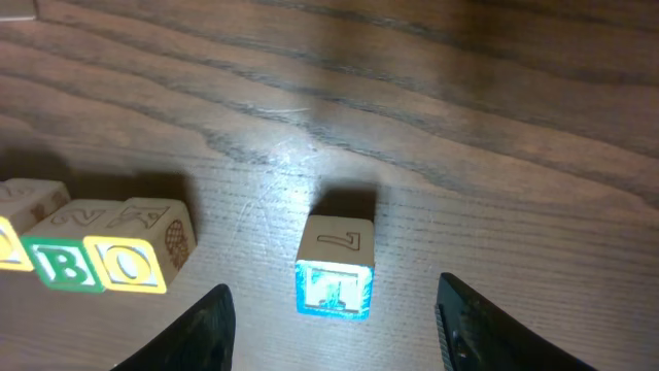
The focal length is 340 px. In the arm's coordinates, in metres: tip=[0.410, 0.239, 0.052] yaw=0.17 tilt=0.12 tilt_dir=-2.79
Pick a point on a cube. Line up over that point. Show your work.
Cube: pixel (140, 245)
Spot straight below the gripper: (342, 205)
Error right in the picture ≈ -0.078 m
Error up in the picture ≈ -0.007 m
Picture right, in the arm's axes = (cos(yaw), sin(yaw)) = (cos(0.17), sin(0.17)) = (0.986, 0.169)
Picture up, in the arm's axes = (-sin(yaw), cos(yaw)) = (-0.169, 0.986)
Move = error right × picture right + error up × picture up = -0.078 × (0.986, 0.169) + (-0.007) × (-0.169, 0.986) = (-0.076, -0.020) m
Goal = tip + move = (0.410, 0.239) + (-0.076, -0.020) = (0.334, 0.219) m
Distance to move = √((-0.076)² + (-0.020)²) = 0.079 m
Lined up already (within 0.02 m)? 0.079 ≥ 0.02, so no
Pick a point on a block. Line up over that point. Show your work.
Block: pixel (335, 264)
Spot straight below the gripper: (342, 205)
Error right in the picture ≈ -0.001 m
Error up in the picture ≈ -0.009 m
Picture right, in the arm's axes = (cos(yaw), sin(yaw)) = (cos(0.17), sin(0.17)) = (0.986, 0.169)
Picture up, in the arm's axes = (-sin(yaw), cos(yaw)) = (-0.169, 0.986)
Move = error right × picture right + error up × picture up = -0.001 × (0.986, 0.169) + (-0.009) × (-0.169, 0.986) = (0.001, -0.009) m
Goal = tip + move = (0.410, 0.239) + (0.001, -0.009) = (0.411, 0.230) m
Distance to move = √(0.001² + (-0.009)²) = 0.009 m
Lined up already (within 0.02 m)? 0.009 < 0.02, so yes
